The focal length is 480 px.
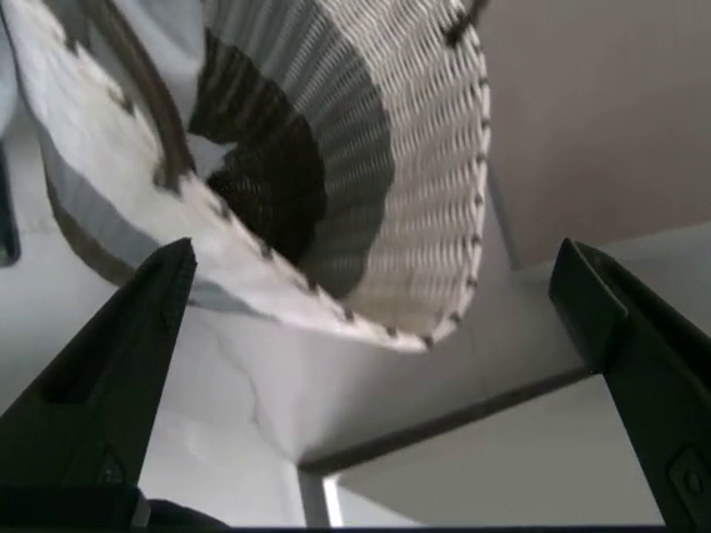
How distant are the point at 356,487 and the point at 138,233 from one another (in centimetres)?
43.5

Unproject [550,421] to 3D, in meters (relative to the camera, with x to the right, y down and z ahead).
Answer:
(0.304, 0.242, 0.757)

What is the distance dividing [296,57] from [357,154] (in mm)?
140

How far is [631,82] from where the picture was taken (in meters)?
0.819

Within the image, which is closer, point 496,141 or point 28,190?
point 28,190

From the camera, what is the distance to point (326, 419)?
77.2cm

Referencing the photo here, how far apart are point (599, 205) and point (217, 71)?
2.308 feet

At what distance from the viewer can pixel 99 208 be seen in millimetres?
390

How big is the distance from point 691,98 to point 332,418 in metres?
0.762

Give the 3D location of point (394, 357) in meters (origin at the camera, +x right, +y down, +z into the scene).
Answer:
(0.069, 0.162, 0.861)

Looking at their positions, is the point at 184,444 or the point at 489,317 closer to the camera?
the point at 184,444

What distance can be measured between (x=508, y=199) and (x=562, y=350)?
365 mm

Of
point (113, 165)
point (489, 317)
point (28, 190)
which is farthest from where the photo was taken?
point (489, 317)

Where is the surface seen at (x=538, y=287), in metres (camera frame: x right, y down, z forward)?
(0.406, 0.047, 1.082)

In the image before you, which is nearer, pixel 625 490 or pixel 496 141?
pixel 625 490

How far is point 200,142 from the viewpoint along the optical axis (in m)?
0.731

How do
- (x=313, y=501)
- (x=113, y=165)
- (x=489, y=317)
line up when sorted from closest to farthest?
(x=113, y=165), (x=313, y=501), (x=489, y=317)

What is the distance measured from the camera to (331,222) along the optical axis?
2.017ft

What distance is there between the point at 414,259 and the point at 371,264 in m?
0.067

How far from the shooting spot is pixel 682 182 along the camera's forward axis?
0.797 m

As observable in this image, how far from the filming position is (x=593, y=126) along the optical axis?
0.878m

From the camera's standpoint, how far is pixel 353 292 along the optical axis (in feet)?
1.628

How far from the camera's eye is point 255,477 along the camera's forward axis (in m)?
0.698
